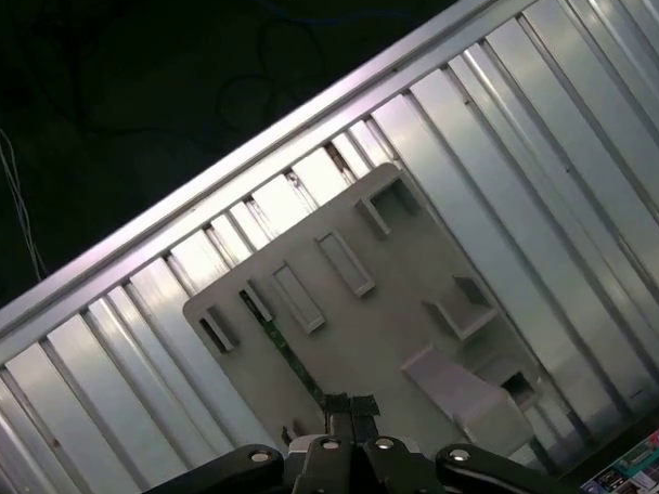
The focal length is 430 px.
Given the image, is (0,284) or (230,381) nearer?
(230,381)

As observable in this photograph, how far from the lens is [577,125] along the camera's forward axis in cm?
36.2

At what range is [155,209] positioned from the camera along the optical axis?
13.57 inches

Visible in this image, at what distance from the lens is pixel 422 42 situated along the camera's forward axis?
1.172ft

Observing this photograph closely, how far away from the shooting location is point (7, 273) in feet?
3.724

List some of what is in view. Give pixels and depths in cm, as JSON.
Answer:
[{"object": "grey tray", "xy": [400, 298], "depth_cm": 34.4}]

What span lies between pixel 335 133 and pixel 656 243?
0.285 metres

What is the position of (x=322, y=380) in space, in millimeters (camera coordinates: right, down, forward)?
(-6, 106, 339)

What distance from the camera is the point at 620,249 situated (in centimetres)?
36.2

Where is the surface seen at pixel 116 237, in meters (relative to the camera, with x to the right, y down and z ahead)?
(-0.172, -0.007, 0.342)

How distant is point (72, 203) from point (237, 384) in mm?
1046

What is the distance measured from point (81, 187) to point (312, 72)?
2.308ft

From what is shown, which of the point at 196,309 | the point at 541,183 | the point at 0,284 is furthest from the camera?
the point at 0,284

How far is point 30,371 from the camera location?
33.5cm

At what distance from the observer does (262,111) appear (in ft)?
3.823

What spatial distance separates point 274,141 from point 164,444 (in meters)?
0.261

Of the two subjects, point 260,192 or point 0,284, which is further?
point 0,284

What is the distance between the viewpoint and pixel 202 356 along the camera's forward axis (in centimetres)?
34.3
